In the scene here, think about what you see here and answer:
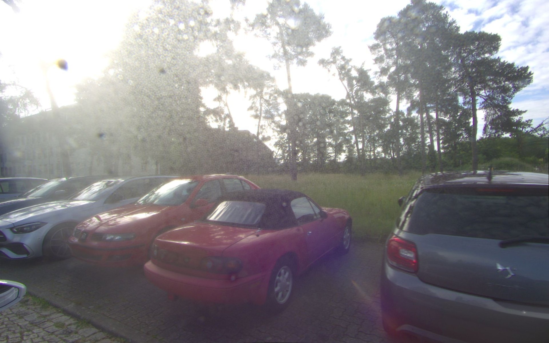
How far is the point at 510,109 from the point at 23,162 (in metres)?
99.6

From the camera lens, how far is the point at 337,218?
446 centimetres

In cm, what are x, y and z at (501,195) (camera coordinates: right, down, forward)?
(170, 13, 211)

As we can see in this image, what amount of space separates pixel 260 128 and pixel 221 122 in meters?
43.5

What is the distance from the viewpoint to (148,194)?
5.77 meters

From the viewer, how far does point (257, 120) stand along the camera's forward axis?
61139mm

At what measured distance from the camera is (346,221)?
4735 millimetres

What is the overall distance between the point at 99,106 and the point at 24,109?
1855 centimetres

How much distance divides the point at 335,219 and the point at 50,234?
4.97 meters

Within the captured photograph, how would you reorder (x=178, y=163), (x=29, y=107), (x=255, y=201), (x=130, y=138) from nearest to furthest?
1. (x=255, y=201)
2. (x=29, y=107)
3. (x=178, y=163)
4. (x=130, y=138)

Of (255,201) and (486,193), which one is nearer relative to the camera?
(486,193)

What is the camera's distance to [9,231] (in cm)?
480

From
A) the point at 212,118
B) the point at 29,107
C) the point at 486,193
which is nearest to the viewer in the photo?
the point at 486,193

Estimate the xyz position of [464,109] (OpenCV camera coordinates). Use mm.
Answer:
(24328, -8371, 36090)

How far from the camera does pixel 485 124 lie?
125 feet

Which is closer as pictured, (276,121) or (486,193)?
(486,193)

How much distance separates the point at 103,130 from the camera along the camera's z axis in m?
12.0

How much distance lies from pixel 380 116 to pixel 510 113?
65.1 feet

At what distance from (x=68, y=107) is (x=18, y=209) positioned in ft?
111

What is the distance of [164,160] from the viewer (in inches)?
1072

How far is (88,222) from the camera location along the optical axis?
452 centimetres

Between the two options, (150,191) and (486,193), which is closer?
(486,193)

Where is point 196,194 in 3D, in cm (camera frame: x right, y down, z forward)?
(-147, 31, 521)
